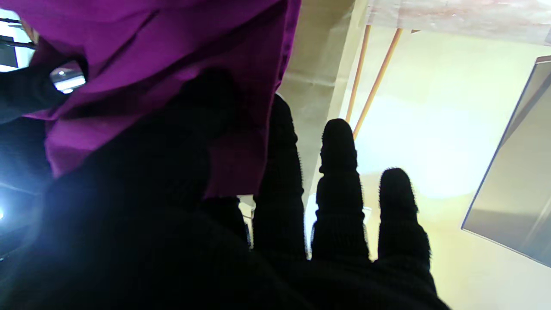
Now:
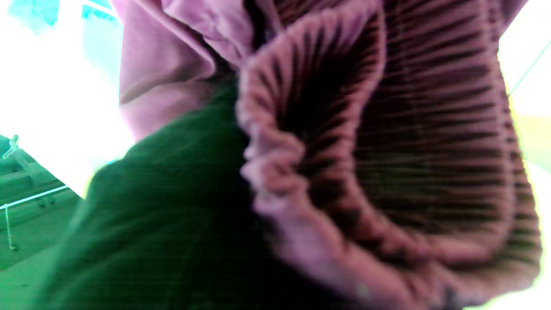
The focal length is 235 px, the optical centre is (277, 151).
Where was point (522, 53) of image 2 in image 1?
[473, 166]
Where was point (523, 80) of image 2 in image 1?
[480, 185]
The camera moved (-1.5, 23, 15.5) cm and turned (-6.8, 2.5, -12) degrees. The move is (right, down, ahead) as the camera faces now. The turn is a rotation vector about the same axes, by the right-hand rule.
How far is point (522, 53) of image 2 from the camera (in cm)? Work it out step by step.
Same point in image 1: (473, 166)
Lens distortion: too large to triangulate
Depth by eye: about 39.7 cm
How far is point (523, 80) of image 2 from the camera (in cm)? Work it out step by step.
Same point in image 1: (480, 185)
Lens distortion: too large to triangulate
Depth by eye: about 40.4 cm
